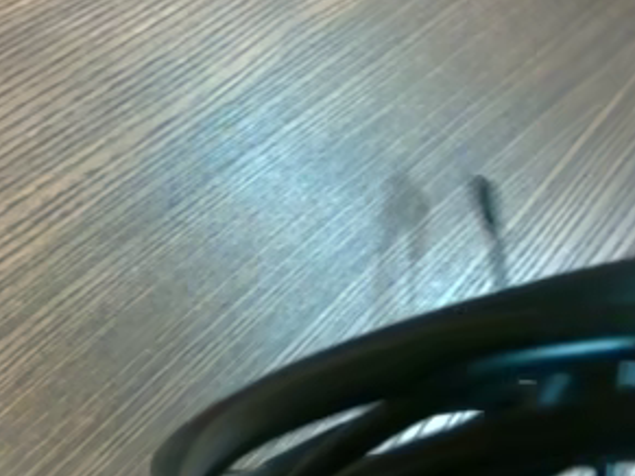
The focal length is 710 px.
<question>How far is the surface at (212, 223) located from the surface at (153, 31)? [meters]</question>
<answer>0.069 m</answer>
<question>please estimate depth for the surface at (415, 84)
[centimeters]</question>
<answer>31.4 cm</answer>
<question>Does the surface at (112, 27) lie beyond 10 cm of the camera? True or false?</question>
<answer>true</answer>
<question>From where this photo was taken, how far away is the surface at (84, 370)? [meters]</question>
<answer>0.211 m</answer>
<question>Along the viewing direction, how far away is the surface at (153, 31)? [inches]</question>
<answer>9.7 in</answer>
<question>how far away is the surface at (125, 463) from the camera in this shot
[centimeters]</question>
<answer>21.3 cm</answer>
